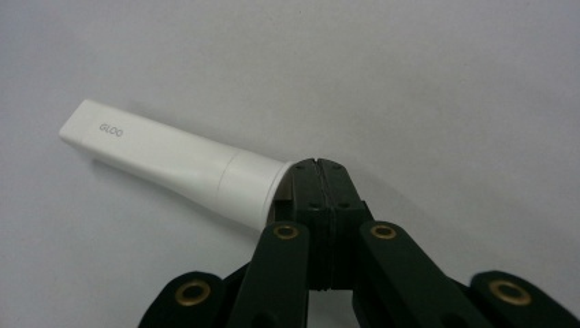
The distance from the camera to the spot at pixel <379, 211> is 4.3 inches.
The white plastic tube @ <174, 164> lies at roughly 3.9 inches from the camera.
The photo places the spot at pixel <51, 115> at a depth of 5.5 inches.
